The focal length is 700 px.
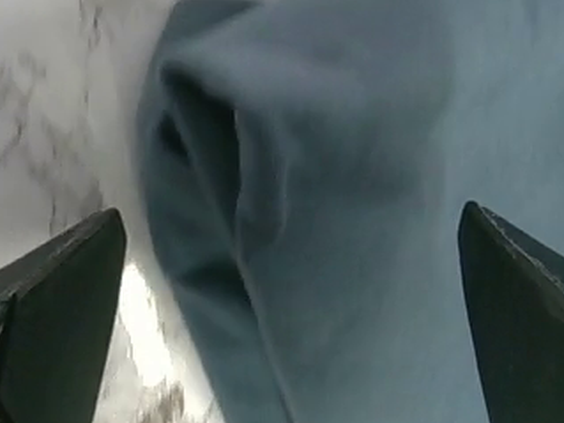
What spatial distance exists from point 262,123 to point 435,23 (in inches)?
2.21

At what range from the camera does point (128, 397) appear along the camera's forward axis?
0.563 ft

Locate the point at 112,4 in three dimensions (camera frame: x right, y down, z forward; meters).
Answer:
(-0.037, -0.044, 0.146)

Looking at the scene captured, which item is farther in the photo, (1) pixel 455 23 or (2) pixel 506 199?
(2) pixel 506 199

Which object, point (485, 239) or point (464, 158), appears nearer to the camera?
point (485, 239)

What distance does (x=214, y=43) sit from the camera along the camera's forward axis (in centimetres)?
14.8

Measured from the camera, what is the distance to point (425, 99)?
173mm

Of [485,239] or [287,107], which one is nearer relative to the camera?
[485,239]

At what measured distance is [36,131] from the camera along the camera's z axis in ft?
0.473

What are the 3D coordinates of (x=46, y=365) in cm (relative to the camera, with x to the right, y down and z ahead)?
(-3.5, 2.3, 10.6)

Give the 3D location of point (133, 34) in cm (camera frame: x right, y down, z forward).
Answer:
(-3.3, -3.9, 15.0)

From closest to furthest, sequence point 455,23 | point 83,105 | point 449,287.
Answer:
point 83,105 < point 455,23 < point 449,287

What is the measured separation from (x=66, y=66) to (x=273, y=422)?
0.346 ft

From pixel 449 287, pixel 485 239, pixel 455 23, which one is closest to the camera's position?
pixel 485 239

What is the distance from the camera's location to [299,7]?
15.9 centimetres

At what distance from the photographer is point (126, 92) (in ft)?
0.500

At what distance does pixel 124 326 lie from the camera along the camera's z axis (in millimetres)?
167

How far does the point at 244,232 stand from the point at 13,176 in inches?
2.00

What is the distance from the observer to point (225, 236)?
6.37 inches

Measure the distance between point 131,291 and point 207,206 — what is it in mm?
27

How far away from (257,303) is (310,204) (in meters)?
0.026

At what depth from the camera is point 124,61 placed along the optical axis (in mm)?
150

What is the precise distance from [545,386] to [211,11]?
0.347ft
